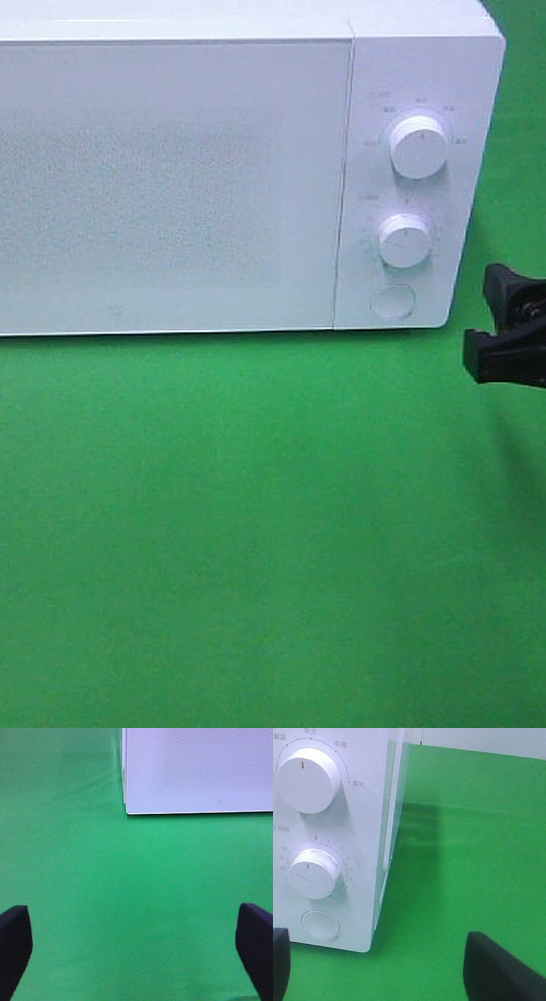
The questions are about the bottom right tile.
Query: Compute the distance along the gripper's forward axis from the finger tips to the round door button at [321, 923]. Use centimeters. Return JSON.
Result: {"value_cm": 14.9}
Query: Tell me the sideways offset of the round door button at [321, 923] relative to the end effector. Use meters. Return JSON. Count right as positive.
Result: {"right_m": -0.050}
